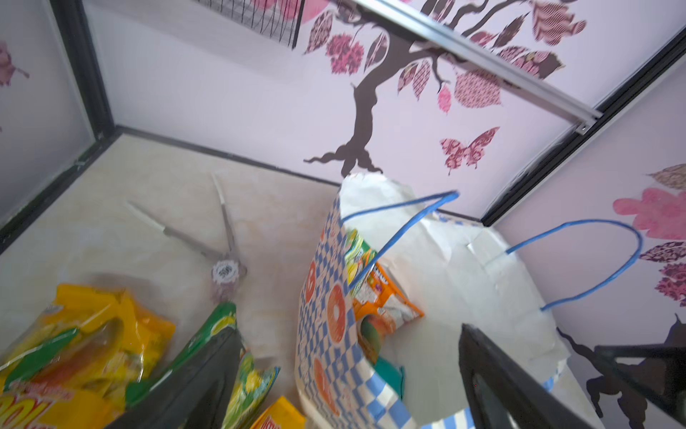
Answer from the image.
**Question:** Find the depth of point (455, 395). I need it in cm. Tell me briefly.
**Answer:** The camera is separated from point (455, 395) by 33 centimeters.

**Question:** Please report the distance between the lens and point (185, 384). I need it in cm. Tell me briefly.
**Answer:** From the viewpoint of this photo, point (185, 384) is 7 centimeters away.

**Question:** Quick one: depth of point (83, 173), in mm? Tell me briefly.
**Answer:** The range from the camera to point (83, 173) is 451 millimeters.

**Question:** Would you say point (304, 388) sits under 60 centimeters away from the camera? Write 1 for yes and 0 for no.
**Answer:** 1

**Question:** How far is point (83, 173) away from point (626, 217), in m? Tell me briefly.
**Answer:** Measured in 3D, the distance from point (83, 173) to point (626, 217) is 1.21 meters.

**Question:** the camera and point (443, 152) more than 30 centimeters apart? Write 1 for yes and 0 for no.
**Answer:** 1

